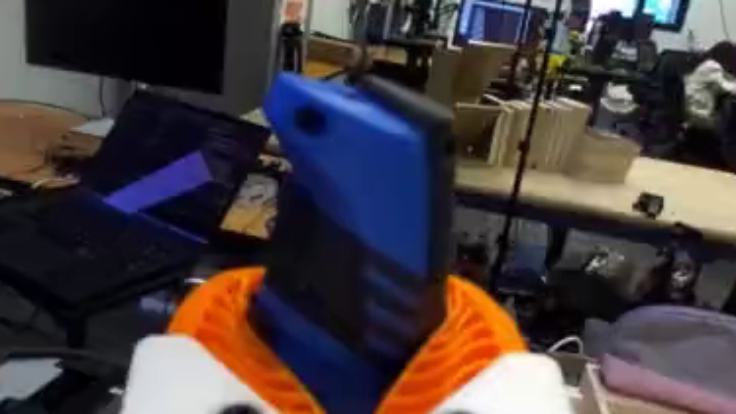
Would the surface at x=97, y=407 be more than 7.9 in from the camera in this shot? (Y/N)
Y
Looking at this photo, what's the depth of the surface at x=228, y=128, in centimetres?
Around 105.5 cm
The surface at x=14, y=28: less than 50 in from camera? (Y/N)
N
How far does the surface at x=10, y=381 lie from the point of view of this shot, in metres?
Around 0.380 m
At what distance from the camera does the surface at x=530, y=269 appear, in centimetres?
Around 266.7 cm
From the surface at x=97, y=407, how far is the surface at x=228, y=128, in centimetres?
Around 72.6 cm
